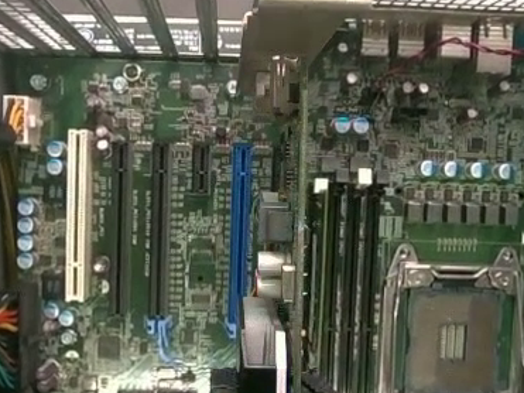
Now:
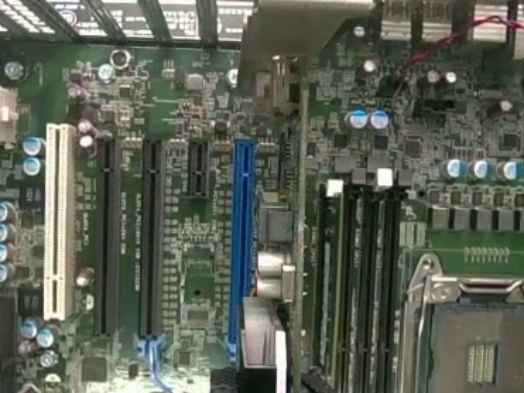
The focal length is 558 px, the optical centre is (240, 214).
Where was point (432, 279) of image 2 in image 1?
[408, 266]
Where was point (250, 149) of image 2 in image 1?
[247, 151]
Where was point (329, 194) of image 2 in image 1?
[316, 191]
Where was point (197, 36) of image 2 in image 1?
[200, 51]
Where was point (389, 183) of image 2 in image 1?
[369, 181]
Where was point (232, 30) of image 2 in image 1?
[231, 46]
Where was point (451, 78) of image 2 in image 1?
[424, 89]
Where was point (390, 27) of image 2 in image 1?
[370, 44]
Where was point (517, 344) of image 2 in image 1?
[484, 324]
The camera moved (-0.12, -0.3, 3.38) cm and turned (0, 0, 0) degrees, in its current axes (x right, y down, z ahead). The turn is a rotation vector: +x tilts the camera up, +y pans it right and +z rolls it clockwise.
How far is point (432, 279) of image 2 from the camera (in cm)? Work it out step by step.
Match in image 1: (408, 266)
Lens distortion: small
With the camera's turn undone = (408, 266) rotated by (0, 0, 0) degrees = (408, 266)
Parallax in x = 408 − 432 = -24 px
Pixels from centre = 408 − 240 = 168 px
Depth = (focal length × move right − pixels from centre × move ahead) ÷ parallax = (558 × (-0.12) − 168 × 3.38) ÷ (-24) = (-66.96 − 567.84) ÷ (-24) = -634.8 ÷ (-24) = 26.4 cm
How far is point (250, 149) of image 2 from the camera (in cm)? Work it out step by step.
Match in image 1: (247, 151)
Lens distortion: small
With the camera's turn undone = (247, 151) rotated by (0, 0, 0) degrees = (247, 151)
Parallax in x = 247 − 250 = -3 px, too small to triangulate
Depth by eye ≈ 25.2 cm
